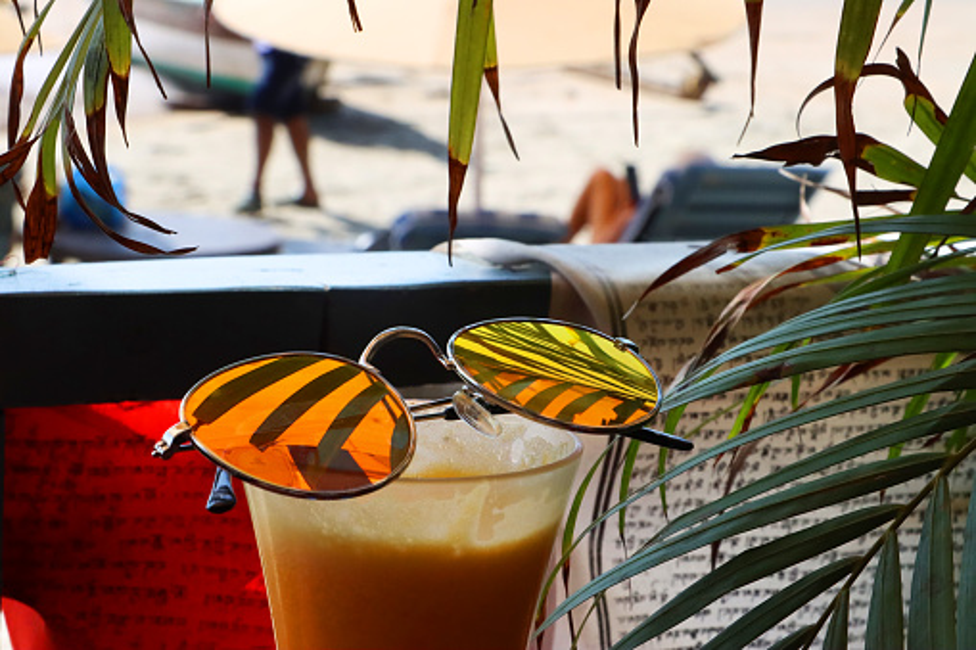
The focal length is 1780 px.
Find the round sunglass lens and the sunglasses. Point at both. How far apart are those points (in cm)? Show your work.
Round sunglass lens: at (302, 424), depth ≈ 46.1 cm
Sunglasses: at (376, 422), depth ≈ 46.5 cm
Difference in the image plane ≈ 1.9 cm
Depth difference = 46.5 - 46.1 = 0.4 cm
Straight-line distance = √(difference in the image plane² + depth difference²) = √(1.9² + 0.4²) = 1.9 cm
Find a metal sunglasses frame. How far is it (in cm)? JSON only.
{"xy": [420, 411], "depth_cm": 50.3}
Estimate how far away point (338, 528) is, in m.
0.46
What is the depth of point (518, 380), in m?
0.48
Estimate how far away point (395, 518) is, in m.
0.46
